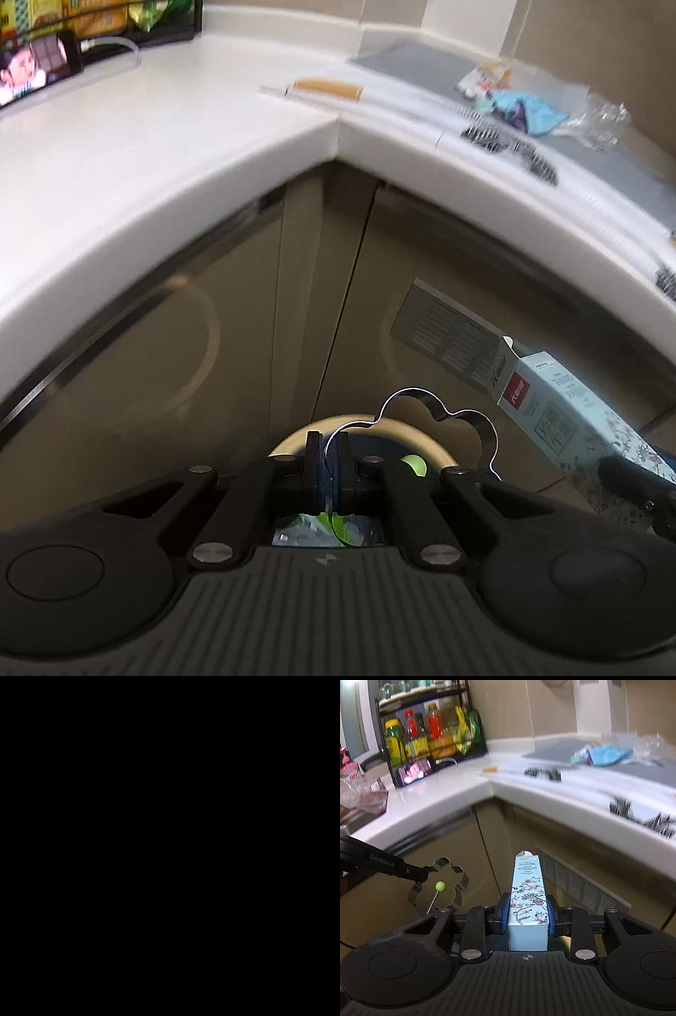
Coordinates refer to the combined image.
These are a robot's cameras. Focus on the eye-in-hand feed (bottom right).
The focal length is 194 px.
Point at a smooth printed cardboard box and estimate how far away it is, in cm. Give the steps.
Location: (528, 894)
Edge pixels: (510, 900), (547, 903)
Apparent span = √((547 − 510)² + (903 − 900)²) = 37 px
Real span ≈ 2.4 cm
Distance = focal length × real span ÷ apparent span = 194 × 2.4 ÷ 37 = 12.6 cm
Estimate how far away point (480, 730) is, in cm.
66.6
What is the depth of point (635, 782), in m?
0.27
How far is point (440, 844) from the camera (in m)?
0.39
